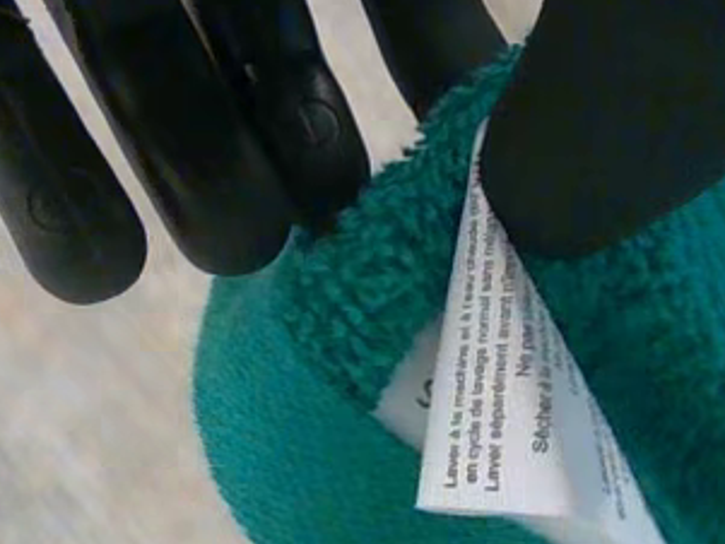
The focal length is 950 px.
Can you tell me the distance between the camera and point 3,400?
26.10 inches

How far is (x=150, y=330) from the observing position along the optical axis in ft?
2.22

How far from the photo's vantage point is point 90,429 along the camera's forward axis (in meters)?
0.67

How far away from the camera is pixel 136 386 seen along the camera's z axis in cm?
67.7

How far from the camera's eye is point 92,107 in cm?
67.0

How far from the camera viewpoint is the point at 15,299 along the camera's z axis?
663 millimetres

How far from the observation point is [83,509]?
2.209ft

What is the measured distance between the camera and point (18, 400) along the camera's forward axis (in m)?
0.67
